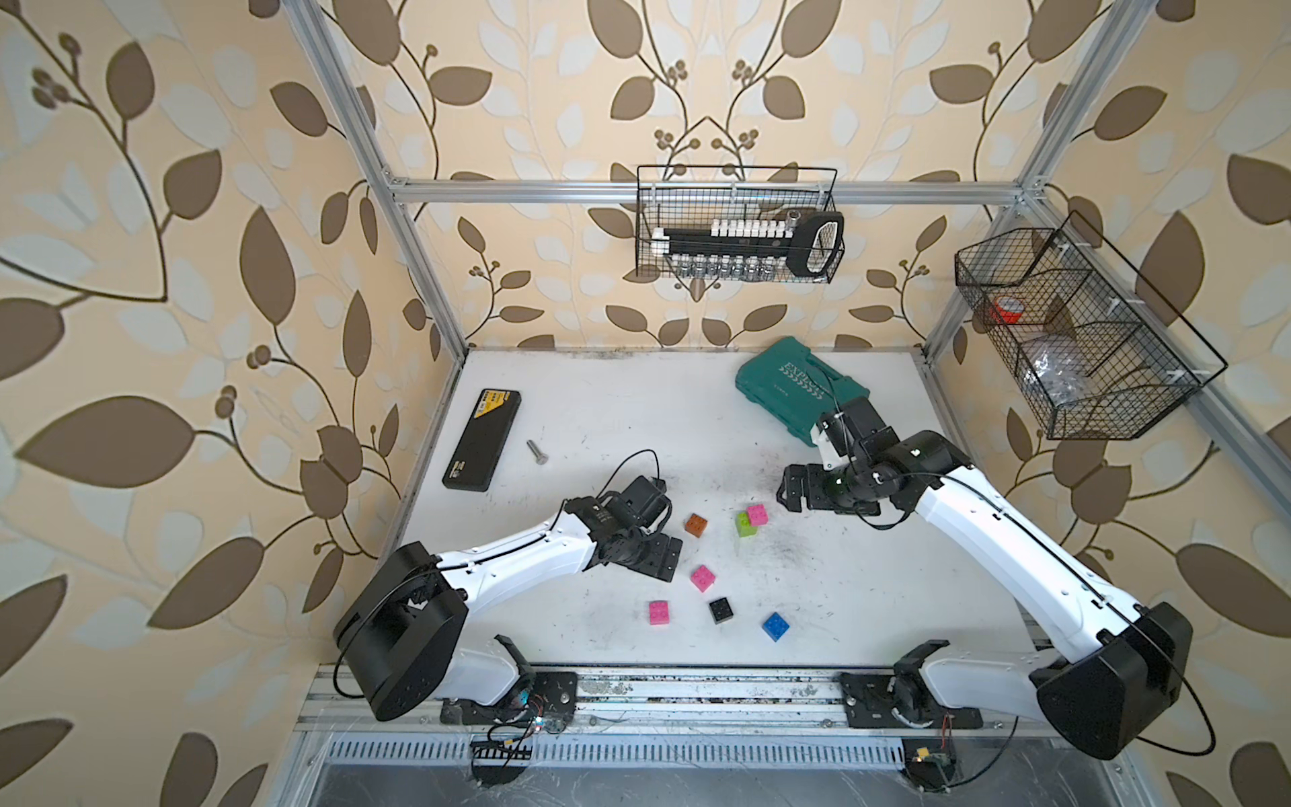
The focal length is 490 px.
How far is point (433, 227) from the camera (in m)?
1.010
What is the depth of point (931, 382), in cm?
120.4
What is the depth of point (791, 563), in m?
0.897
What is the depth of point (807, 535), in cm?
93.1
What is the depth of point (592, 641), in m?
0.813
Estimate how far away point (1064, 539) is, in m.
0.863
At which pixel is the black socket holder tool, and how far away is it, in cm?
(811, 245), 85.6 cm
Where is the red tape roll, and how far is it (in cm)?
(1007, 309), 81.6 cm
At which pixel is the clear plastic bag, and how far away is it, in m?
(1059, 373), 0.710 m
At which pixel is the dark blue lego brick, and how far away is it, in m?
(774, 627), 0.813 m
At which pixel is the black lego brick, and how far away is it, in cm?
(720, 608), 82.5 cm
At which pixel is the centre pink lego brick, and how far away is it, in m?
(702, 578), 0.869 m
